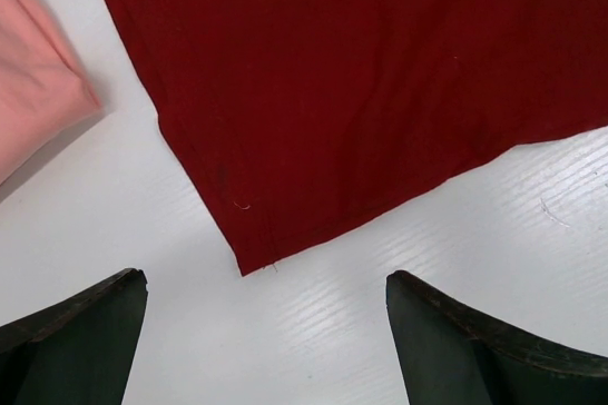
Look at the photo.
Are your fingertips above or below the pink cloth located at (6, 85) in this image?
below
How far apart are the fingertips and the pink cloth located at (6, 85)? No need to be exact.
190 mm
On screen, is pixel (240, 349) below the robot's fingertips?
yes
